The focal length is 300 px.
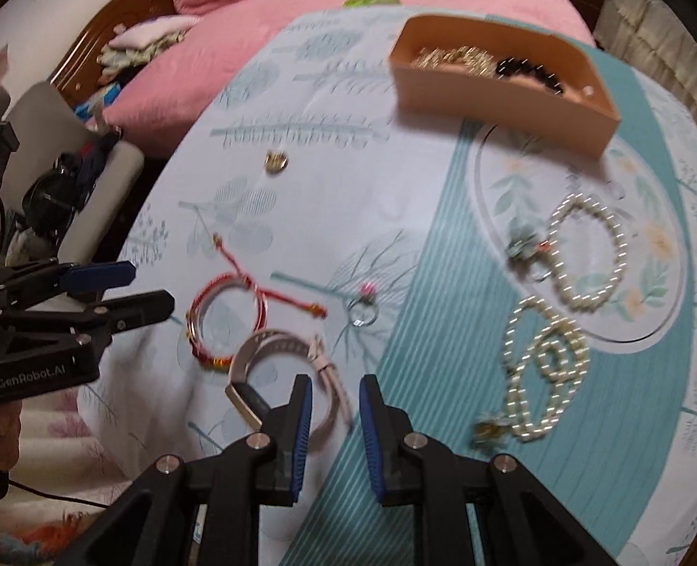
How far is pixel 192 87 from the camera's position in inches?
24.26

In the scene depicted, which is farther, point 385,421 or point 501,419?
point 501,419

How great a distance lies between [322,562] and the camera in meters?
0.123

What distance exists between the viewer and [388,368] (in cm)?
15.6

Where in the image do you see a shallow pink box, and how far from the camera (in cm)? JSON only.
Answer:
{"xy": [495, 106], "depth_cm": 17.3}

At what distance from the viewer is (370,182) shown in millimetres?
197

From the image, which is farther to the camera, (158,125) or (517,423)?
(158,125)

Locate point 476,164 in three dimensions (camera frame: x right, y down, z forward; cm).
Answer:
(8.9, -8.4, 18.3)

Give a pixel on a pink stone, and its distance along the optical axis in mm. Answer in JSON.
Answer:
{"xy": [364, 306], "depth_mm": 170}

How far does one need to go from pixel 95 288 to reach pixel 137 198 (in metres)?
1.080

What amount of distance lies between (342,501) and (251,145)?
0.935ft

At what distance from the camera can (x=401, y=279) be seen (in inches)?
6.72

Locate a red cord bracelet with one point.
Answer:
[193,319]

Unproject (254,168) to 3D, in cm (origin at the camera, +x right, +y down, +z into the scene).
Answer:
(-7.7, -9.7, 23.0)

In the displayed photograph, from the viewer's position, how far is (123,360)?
20.5cm

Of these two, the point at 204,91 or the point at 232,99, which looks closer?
the point at 232,99

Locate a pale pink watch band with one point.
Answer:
(261, 342)

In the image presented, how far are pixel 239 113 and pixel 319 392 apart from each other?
28.8cm

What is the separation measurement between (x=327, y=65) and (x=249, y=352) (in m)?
0.299

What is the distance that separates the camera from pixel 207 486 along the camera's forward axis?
5.9 cm

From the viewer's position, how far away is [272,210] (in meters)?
0.209
